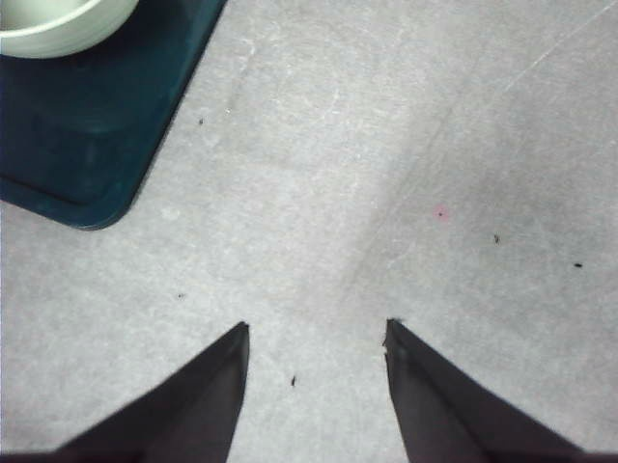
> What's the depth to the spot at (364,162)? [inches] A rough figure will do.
about 11 in
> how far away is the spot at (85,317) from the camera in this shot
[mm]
about 246 mm
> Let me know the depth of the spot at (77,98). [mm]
about 263 mm
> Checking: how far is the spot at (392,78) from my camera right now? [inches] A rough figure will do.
about 11 in
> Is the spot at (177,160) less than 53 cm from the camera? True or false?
true
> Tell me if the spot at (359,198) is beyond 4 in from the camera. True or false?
true
